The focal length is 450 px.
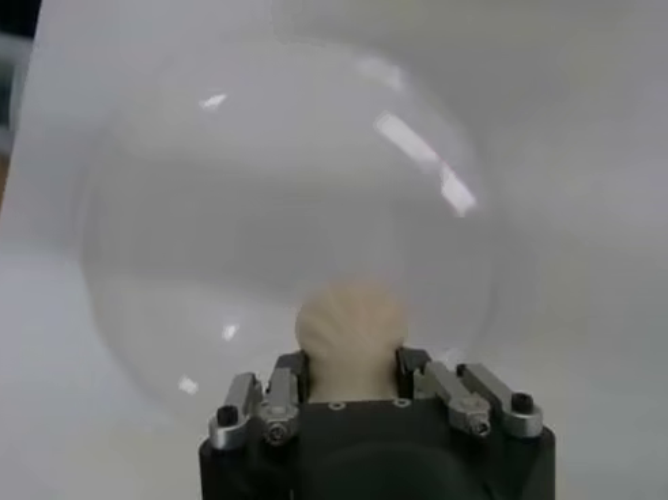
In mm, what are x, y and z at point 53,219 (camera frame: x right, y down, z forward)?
(-215, -23, 340)

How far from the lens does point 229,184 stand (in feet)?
1.161

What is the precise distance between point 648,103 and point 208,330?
44.2 cm

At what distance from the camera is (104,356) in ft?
1.103

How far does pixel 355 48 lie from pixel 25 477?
16.63 inches

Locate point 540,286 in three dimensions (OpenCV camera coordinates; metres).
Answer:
(0.182, 0.032, 0.394)

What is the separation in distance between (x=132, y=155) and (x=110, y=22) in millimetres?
116

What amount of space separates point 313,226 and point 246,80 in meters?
0.125

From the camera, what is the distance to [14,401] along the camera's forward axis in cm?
32.3

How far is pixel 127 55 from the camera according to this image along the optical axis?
0.356 metres

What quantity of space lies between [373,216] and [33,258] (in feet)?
0.870

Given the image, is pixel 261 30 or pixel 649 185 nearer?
pixel 261 30

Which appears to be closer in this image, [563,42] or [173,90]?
[173,90]

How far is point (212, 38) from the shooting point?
0.367 meters

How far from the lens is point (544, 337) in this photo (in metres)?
0.392

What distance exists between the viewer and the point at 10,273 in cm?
33.1

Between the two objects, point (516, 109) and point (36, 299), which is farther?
point (516, 109)

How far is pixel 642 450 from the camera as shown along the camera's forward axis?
15.67 inches

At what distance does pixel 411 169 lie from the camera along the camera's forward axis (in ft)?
1.220

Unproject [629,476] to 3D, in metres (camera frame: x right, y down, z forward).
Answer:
(0.264, 0.202, 0.395)

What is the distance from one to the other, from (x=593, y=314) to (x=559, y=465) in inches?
5.35
